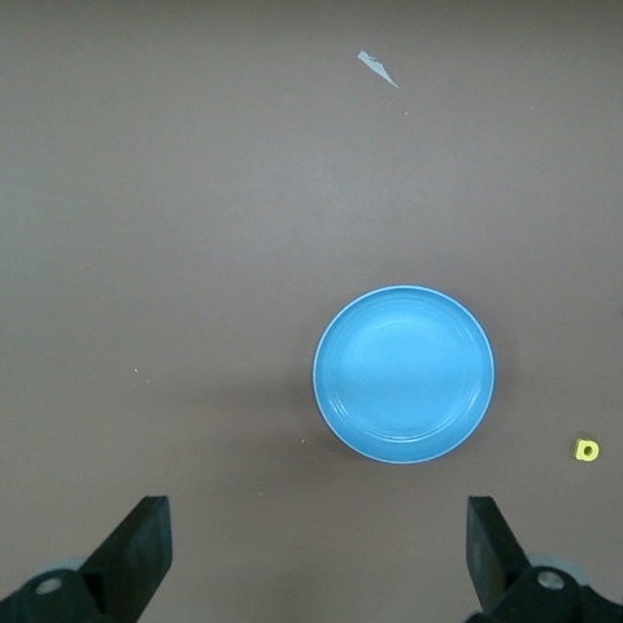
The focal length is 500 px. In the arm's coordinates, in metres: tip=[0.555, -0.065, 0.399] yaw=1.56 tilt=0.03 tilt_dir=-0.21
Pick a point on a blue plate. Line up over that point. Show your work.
Blue plate: at (404, 369)
Spot straight below the gripper: (345, 331)
Error right in the image ≈ 0.064 m
Error up in the image ≈ -0.045 m
Image right, in the arm's axes = (cos(yaw), sin(yaw)) = (cos(1.56), sin(1.56)) = (0.011, 1.000)
Image up, in the arm's axes = (-sin(yaw), cos(yaw)) = (-1.000, 0.011)
Move = error right × image right + error up × image up = 0.064 × (0.011, 1.000) + (-0.045) × (-1.000, 0.011) = (0.046, 0.064) m
Goal = tip + move = (0.555, -0.065) + (0.046, 0.064) = (0.601, -0.001) m
Distance to move = √(0.046² + 0.064²) = 0.079 m
Lined up to begin with (within 0.02 m)? 0.079 ≥ 0.02, so no
